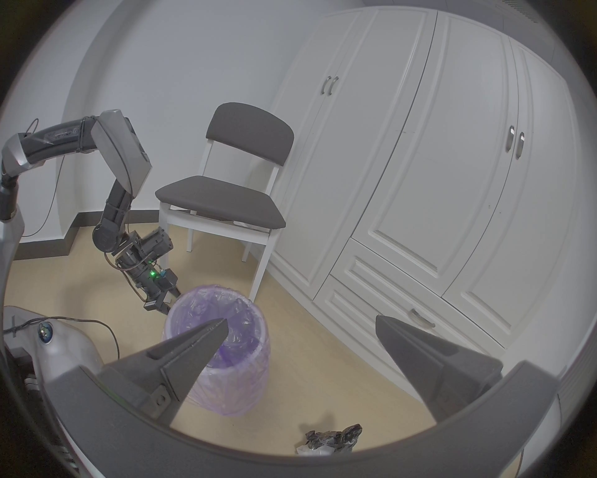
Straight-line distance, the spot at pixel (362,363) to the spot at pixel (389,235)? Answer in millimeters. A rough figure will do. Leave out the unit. 583
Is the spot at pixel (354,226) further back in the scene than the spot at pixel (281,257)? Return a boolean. false
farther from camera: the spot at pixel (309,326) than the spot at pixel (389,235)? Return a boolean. true
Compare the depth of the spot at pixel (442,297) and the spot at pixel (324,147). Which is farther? spot at pixel (324,147)
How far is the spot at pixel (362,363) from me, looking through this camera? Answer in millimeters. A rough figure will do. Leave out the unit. 594
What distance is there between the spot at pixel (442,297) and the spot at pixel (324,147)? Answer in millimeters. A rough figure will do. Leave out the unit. 749
